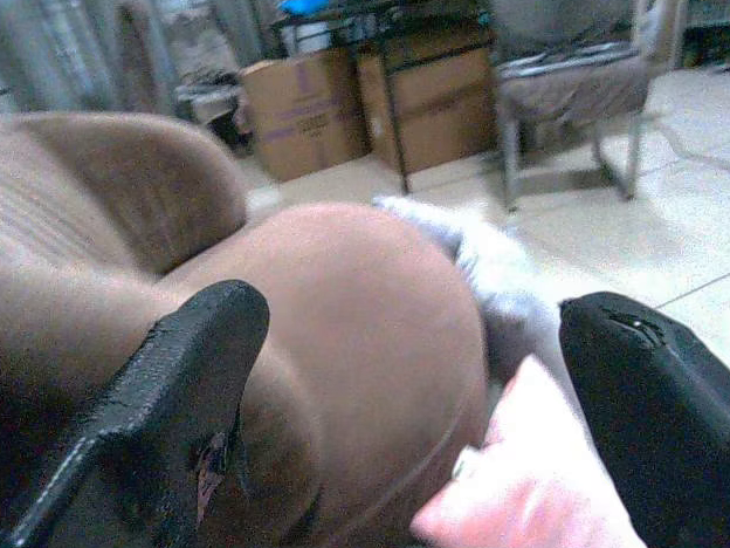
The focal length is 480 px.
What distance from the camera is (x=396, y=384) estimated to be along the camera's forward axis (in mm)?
506

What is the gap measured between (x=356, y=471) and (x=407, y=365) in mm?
130

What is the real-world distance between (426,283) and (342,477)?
0.29 m

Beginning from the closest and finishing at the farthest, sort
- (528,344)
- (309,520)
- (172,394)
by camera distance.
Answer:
(172,394) < (309,520) < (528,344)

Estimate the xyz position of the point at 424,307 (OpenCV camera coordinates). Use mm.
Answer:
(73, 42, 598)

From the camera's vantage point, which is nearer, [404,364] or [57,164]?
[404,364]

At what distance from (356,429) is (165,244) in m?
0.59

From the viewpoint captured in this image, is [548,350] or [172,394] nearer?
[172,394]

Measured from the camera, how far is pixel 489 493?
46.6cm

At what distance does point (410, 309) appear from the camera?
59.5 centimetres

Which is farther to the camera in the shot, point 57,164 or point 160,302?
point 57,164

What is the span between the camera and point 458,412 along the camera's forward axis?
49.8 centimetres

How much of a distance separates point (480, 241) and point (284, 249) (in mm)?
315

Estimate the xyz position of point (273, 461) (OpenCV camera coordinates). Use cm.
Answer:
(-6.5, 13.3, 34.0)

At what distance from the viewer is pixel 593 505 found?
51.4 centimetres

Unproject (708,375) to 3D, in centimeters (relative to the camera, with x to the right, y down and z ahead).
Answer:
(4.8, 1.4, 6.7)

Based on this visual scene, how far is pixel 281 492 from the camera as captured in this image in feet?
1.17

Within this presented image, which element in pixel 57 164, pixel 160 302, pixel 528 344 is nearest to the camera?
pixel 160 302

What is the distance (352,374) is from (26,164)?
0.61m

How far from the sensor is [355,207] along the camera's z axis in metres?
0.92

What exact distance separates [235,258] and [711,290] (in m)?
1.05

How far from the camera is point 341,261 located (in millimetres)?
702

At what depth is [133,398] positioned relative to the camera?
61 mm
